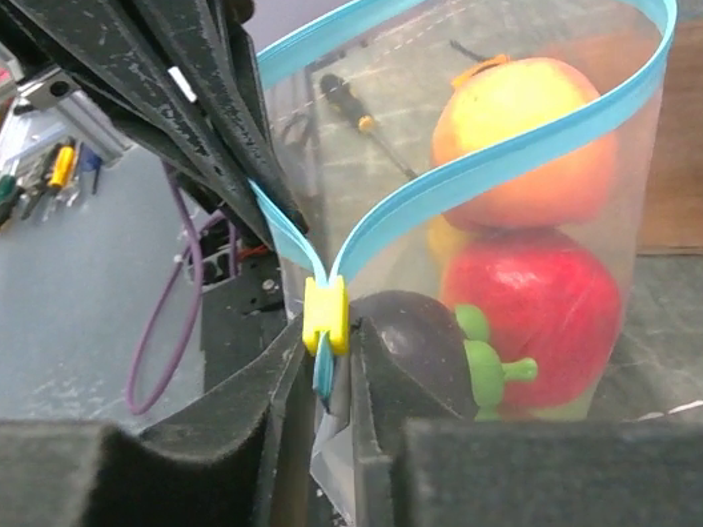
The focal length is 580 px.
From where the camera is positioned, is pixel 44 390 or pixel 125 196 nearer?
pixel 44 390

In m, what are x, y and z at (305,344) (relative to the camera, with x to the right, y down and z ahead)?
(-0.010, 0.017, 0.124)

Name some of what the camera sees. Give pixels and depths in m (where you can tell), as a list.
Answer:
- red fruit (539,304)
- yellow slider (325,314): 0.126 m
- yellow-orange fruit (510,97)

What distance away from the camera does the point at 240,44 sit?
0.599 feet

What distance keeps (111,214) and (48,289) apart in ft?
0.37

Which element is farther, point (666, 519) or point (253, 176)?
point (253, 176)

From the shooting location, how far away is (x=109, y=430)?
3.6 cm

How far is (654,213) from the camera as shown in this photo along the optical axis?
381mm

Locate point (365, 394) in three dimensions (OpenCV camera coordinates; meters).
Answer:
(0.002, 0.021, 0.092)

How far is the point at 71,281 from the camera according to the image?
66.7 centimetres

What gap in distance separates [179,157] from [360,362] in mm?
99

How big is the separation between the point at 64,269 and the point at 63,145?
28.4 cm

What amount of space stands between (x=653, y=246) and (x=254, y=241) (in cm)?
33.5

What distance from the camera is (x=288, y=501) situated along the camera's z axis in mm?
94

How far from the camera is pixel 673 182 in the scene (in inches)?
15.26

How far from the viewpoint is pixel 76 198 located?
0.78m

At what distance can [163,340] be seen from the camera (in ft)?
1.77

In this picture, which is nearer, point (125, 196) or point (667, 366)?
point (667, 366)
